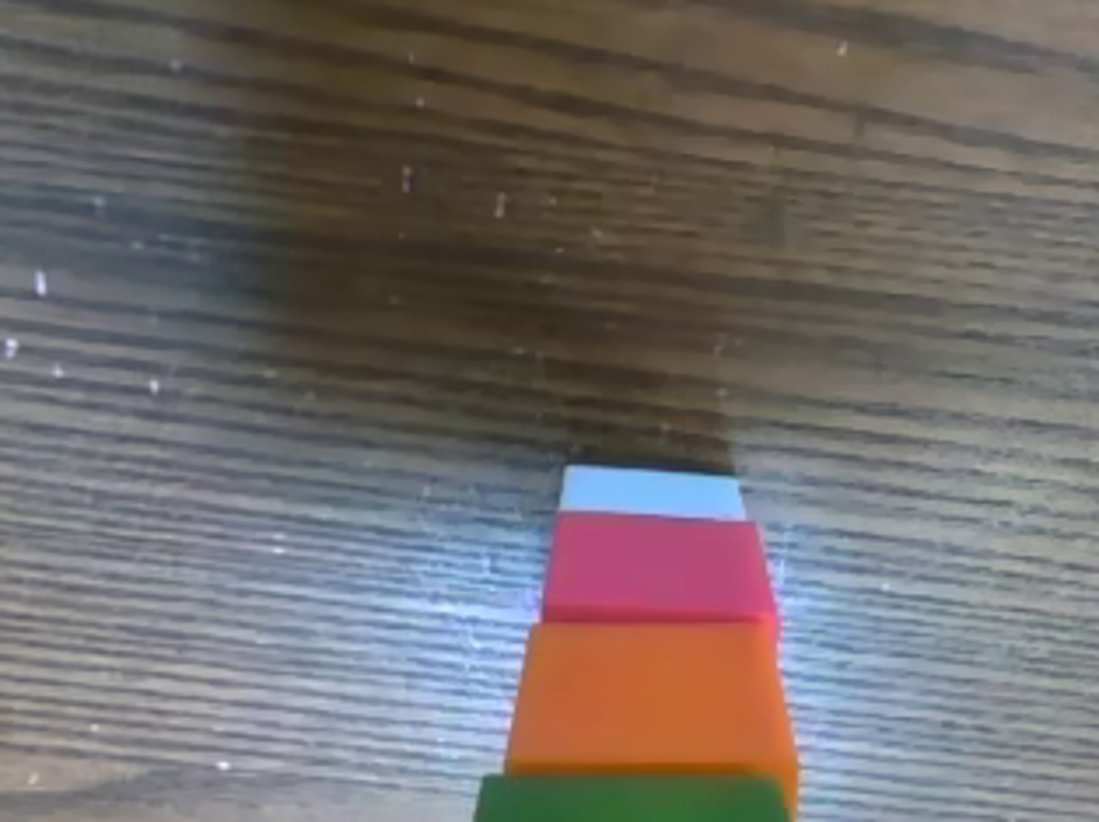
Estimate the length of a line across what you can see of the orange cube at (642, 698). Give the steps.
True span ≈ 2.6 cm
Opposite edges: (524, 682), (788, 719)
Span in the image = √((788 − 524)² + (719 − 682)²) = 267 px
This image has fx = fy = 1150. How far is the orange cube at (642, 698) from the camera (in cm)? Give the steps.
Depth = focal length × true span / span in the image = 1150 × 2.6 / 267 = 11.2 cm
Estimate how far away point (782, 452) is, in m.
0.169
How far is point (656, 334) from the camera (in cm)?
16.2
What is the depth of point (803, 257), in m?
0.158
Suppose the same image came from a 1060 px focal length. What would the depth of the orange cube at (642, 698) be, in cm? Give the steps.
Depth = focal length × true span / span in the image = 1060 × 2.6 / 267 = 10.3 cm
